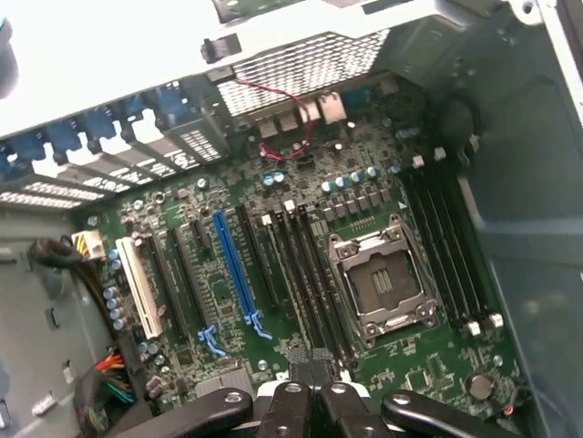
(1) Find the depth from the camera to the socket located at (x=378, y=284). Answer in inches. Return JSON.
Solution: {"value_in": 12.3}
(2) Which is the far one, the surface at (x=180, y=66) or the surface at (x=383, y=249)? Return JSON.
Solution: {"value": "surface at (x=383, y=249)"}
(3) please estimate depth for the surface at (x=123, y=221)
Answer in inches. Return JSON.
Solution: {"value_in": 11.9}
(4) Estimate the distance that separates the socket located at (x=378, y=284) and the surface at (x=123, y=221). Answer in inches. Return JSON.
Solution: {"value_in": 8.9}
